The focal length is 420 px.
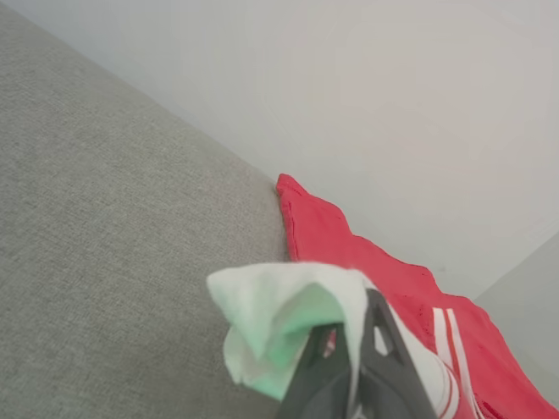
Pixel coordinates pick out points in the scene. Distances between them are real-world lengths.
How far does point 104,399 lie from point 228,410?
0.056 metres

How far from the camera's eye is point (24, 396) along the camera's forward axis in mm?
172

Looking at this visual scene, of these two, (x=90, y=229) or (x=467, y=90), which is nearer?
(x=90, y=229)

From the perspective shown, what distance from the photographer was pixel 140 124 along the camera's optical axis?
0.348 metres

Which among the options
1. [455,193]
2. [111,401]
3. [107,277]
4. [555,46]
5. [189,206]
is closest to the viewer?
[111,401]

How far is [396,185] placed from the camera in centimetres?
63.1

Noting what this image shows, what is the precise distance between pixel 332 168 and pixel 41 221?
443mm

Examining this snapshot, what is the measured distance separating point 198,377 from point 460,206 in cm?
54.5

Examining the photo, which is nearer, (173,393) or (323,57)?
(173,393)

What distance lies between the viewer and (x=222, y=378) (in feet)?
0.717

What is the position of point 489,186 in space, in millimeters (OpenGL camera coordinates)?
(332, 38, -624)

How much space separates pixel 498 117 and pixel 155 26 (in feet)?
1.530

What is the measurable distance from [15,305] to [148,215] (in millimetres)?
94

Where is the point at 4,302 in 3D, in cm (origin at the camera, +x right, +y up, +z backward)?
(-11.3, -3.9, -19.3)

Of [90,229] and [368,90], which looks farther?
[368,90]

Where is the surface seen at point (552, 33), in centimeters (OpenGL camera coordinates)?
(35.6, 23.5, -50.4)

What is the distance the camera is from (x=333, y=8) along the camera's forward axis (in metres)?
0.519

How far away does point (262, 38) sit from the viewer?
1.782 ft

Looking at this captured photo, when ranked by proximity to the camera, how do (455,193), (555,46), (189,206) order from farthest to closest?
1. (455,193)
2. (555,46)
3. (189,206)

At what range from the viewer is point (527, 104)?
554mm

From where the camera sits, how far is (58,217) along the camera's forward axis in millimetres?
238

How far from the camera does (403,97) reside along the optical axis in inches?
22.32

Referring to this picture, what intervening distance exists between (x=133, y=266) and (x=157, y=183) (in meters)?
0.080
